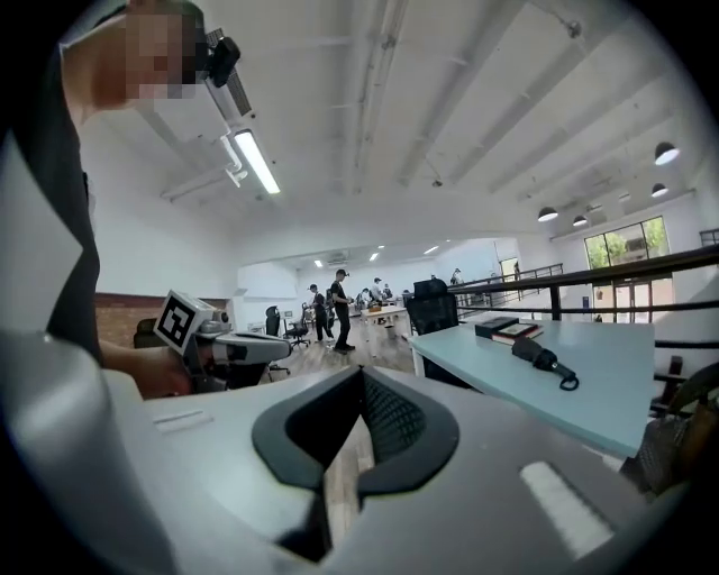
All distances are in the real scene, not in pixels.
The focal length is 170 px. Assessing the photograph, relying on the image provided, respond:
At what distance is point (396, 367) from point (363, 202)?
3.355 metres

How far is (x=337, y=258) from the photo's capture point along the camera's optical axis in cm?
542.6

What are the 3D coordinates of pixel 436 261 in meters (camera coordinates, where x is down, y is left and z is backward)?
(-0.761, -2.560, -5.649)

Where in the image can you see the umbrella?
(543, 357)

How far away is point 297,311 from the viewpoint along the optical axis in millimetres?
5294

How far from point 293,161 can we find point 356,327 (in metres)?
4.659

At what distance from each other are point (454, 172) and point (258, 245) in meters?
4.894

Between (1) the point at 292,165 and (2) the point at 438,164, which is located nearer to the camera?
(1) the point at 292,165

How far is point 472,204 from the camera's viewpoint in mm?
3954

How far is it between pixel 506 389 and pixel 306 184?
3840mm

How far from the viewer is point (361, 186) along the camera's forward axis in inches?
132.64

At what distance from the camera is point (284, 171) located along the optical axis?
251.2 centimetres

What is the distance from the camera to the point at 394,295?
5.417 m

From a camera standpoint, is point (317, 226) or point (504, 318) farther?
point (317, 226)

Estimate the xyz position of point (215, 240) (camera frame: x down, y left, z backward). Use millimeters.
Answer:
(-820, 2907, -2636)

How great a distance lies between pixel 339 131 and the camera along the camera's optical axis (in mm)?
2011

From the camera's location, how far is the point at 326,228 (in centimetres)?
346.7

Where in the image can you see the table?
(612, 399)

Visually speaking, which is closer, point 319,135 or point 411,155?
point 319,135
